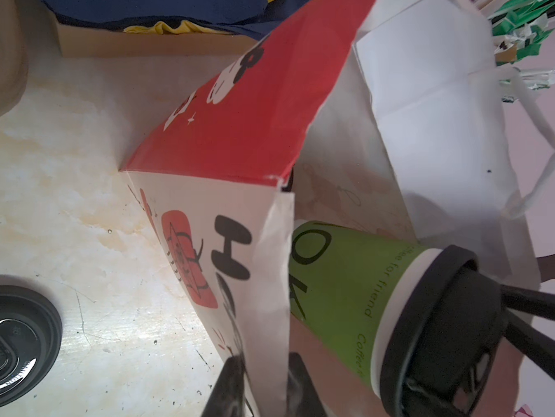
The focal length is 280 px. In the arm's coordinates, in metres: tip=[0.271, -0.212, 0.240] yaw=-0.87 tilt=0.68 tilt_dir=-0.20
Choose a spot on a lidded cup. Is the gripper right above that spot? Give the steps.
Lidded cup: at (340, 287)
Spot straight below the gripper: (138, 254)
Error right in the image ≈ 0.067 m
Error up in the image ≈ 0.011 m, ignoring height (the point only appears below the landing spot because of the viewpoint)
Image right, in the arm's axes = (cos(yaw), sin(yaw)) = (cos(-0.87), sin(-0.87)) = (0.645, -0.764)
Image up, in the arm's axes = (-sin(yaw), cos(yaw)) = (0.764, 0.645)
Move = error right × image right + error up × image up = 0.067 × (0.645, -0.764) + 0.011 × (0.764, 0.645) = (0.052, -0.044) m
Goal = tip + move = (0.271, -0.212) + (0.052, -0.044) = (0.323, -0.256) m
Length of the move = √(0.052² + (-0.044)²) = 0.068 m
Lined up (within 0.02 m)? 0.068 ≥ 0.02, so no
